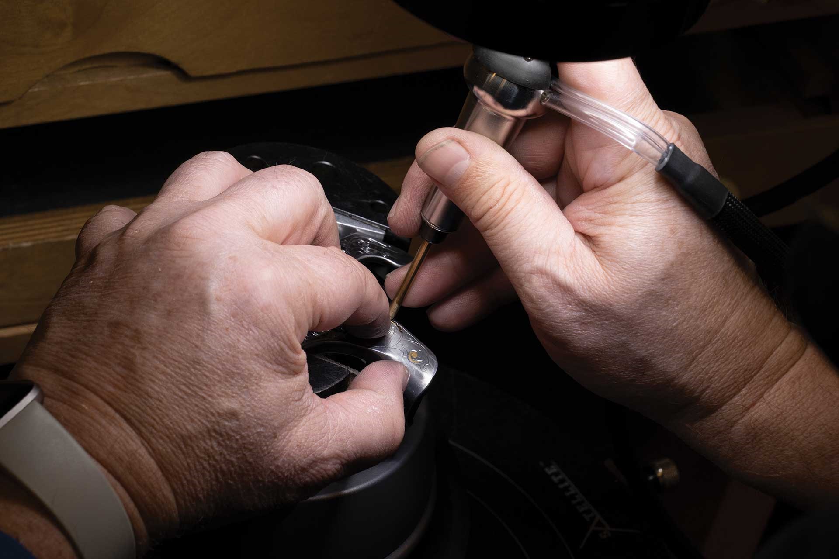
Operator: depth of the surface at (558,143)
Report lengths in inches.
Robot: 13.3 in
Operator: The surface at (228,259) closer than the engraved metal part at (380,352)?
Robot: Yes
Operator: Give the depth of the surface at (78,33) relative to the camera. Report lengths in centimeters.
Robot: 34.4 cm
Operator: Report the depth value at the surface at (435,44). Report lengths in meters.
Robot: 0.380 m
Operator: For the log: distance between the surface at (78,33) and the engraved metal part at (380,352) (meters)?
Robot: 0.147 m
